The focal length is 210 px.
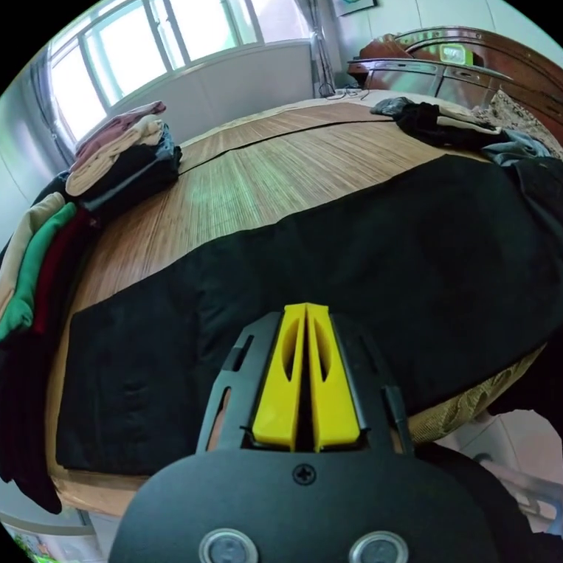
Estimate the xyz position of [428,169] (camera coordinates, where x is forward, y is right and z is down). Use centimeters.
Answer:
(34.0, 29.7, -25.2)

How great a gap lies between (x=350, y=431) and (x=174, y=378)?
210mm

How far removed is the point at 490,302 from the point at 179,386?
0.348 metres

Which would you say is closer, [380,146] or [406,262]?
[406,262]

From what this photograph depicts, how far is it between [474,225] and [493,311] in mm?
150

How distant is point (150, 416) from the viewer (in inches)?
6.79

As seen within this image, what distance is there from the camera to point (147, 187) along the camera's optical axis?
2.102ft

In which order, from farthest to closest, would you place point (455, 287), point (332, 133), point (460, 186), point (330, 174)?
1. point (332, 133)
2. point (330, 174)
3. point (460, 186)
4. point (455, 287)

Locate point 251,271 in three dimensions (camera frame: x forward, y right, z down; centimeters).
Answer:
(26.6, -3.8, -1.4)

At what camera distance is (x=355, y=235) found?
0.260 metres

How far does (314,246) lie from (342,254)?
0.039m

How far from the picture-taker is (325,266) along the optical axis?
0.783ft

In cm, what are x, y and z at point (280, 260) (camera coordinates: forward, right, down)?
(26.5, -0.1, -2.7)

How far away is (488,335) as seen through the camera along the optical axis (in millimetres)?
131

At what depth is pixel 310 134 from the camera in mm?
656

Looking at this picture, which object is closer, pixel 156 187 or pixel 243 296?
pixel 243 296

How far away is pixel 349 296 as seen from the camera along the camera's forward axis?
0.204m

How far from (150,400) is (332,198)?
15.38 inches

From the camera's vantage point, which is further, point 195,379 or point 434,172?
point 434,172

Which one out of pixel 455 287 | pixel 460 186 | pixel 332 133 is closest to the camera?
pixel 455 287

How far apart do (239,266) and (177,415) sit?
19.5cm

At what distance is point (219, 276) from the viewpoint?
278 mm

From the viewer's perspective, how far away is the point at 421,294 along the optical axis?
0.182 metres
